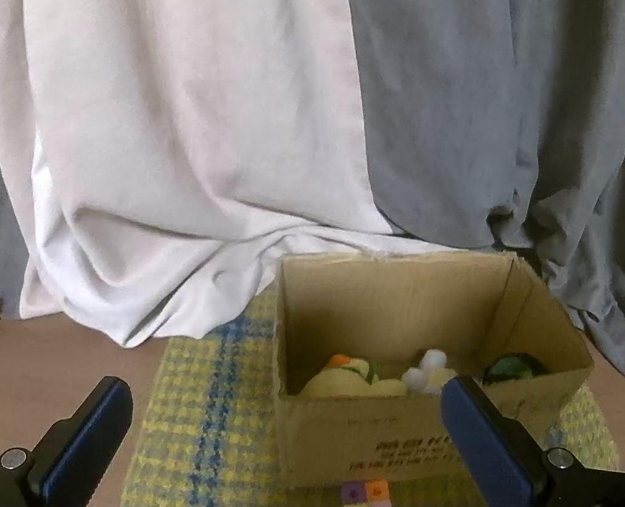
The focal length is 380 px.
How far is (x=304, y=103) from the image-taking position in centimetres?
39.4

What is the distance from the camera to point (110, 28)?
0.257 m

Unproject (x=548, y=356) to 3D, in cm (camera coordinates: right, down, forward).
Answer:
(20.6, 8.6, 27.3)

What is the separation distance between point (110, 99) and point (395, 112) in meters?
0.307

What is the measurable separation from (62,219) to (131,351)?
0.619ft

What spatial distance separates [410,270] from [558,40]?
39.4 centimetres

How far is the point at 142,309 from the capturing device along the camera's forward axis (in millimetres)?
404

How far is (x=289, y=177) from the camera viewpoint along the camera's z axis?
0.436 meters

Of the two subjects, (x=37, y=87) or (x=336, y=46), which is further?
(x=336, y=46)

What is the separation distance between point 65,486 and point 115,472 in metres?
0.309

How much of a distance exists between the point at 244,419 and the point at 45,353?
0.987 feet

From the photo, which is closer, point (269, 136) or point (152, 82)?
point (152, 82)

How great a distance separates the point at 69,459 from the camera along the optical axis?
6.1 cm

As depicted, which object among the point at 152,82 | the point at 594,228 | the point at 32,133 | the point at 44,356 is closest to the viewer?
the point at 152,82

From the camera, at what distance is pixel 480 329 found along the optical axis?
38.0 centimetres

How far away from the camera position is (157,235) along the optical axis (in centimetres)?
43.0

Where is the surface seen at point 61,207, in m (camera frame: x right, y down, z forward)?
(-0.249, -0.049, 0.317)

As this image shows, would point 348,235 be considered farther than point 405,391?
Yes

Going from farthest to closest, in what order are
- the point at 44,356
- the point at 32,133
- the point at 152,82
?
the point at 44,356 → the point at 32,133 → the point at 152,82

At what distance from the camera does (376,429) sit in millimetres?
223

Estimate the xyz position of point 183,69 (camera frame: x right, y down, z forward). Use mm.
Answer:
(-136, -202, 359)

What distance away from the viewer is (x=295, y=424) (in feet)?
0.703

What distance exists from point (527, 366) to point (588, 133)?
272 mm
